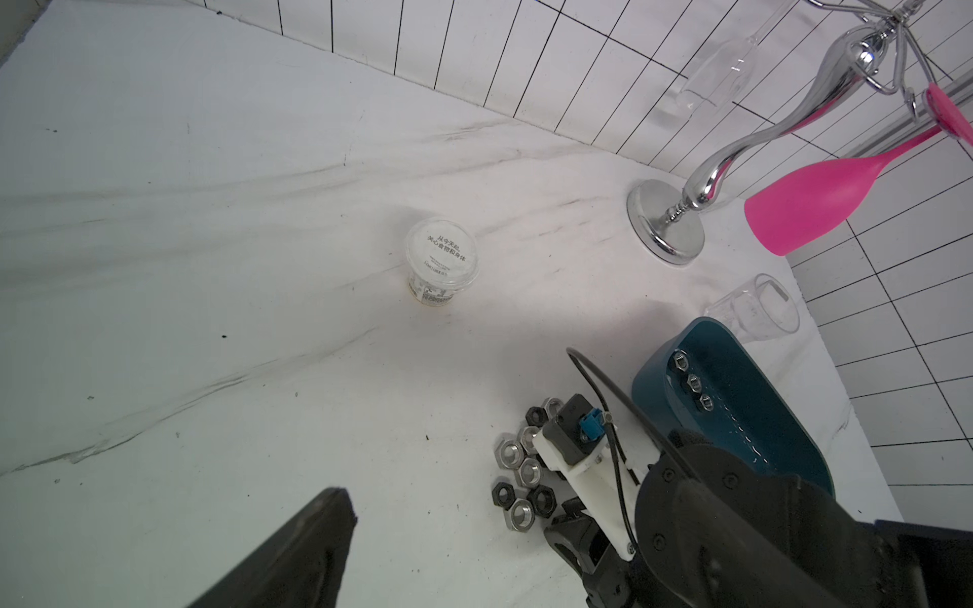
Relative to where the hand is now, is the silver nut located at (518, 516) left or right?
right

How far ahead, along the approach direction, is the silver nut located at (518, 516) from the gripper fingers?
approx. 5.1 inches

